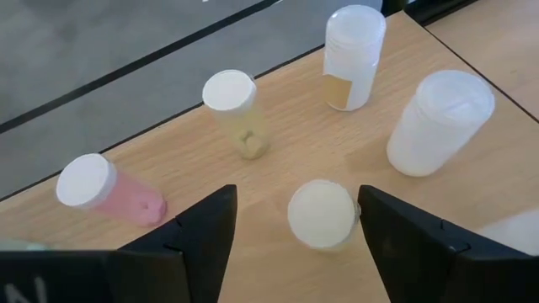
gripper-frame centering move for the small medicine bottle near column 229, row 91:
Left by 3.2cm; up by 3.8cm
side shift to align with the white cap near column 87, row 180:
Left by 9.7cm
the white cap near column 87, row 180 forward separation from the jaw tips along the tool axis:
1.9cm
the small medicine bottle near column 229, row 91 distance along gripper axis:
4.4cm
